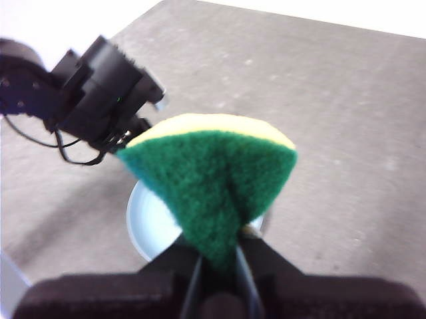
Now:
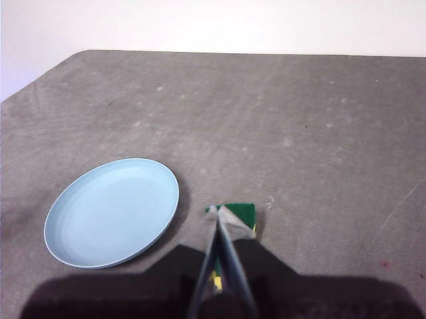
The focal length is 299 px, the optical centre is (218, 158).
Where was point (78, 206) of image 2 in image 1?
hidden
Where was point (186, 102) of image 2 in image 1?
[277, 86]
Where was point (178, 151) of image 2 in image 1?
hidden
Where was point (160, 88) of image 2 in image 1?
[249, 62]
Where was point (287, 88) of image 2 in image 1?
[401, 86]
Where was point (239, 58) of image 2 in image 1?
[346, 33]
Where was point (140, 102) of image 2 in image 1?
[226, 77]
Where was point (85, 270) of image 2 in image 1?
hidden
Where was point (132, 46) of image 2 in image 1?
out of view
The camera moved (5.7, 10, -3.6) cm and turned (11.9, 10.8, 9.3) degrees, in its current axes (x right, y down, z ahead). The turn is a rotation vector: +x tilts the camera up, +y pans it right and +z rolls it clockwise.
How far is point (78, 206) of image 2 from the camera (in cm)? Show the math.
Match in image 1: hidden, so can't triangulate
Depth by eye ≈ 48.3 cm
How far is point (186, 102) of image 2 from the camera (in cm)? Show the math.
Match in image 1: (277, 86)
Lens distortion: small
Without the rotation = (277, 86) rotated by (-11.9, -10.8, -9.3) degrees = (212, 146)
Parallax in y = 146 − 102 = 44 px
Pixels from centre = 146 − 158 = -12 px
Depth = (focal length × move down − pixels from centre × move ahead) ÷ parallax = (299 × 10 − (-12) × (-3.6)) ÷ 44 = (2990 − 43.2) ÷ 44 = 2946.8 ÷ 44 = 67.0 cm
